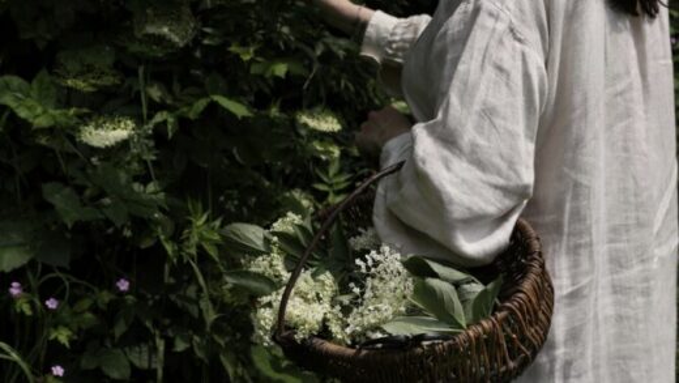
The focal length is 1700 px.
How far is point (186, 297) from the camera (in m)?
3.357
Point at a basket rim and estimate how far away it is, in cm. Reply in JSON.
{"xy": [474, 328], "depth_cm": 219.9}
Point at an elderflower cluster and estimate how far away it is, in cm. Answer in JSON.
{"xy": [378, 294], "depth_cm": 233.9}
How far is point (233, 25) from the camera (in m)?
3.336
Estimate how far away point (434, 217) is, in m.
2.311
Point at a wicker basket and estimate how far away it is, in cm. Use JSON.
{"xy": [460, 350], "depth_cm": 219.1}
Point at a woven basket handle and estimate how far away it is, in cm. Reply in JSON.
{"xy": [319, 237], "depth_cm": 232.2}
